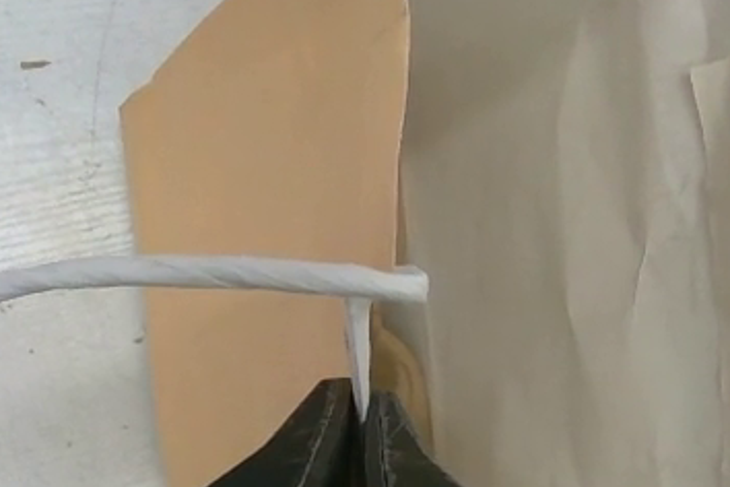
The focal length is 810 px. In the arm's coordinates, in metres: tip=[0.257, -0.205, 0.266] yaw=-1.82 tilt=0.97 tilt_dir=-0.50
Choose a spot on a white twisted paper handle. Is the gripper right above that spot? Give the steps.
White twisted paper handle: at (363, 287)
Spot straight below the gripper: (197, 361)
Gap right in the image ≈ -0.007 m, ignoring height (the point only appears right of the landing spot because of the viewpoint)
Gap up in the image ≈ 0.020 m
Image right, in the arm's axes = (cos(yaw), sin(yaw)) = (cos(-1.82), sin(-1.82)) = (-0.247, -0.969)
Image up, in the arm's axes = (-sin(yaw), cos(yaw)) = (0.969, -0.247)
Move = gap right × image right + gap up × image up = -0.007 × (-0.247, -0.969) + 0.020 × (0.969, -0.247) = (0.021, 0.002) m
Goal = tip + move = (0.257, -0.205) + (0.021, 0.002) = (0.278, -0.203) m
Distance to move = √(0.021² + 0.002²) = 0.021 m
Lined up (within 0.02 m)? 0.021 ≥ 0.02, so no
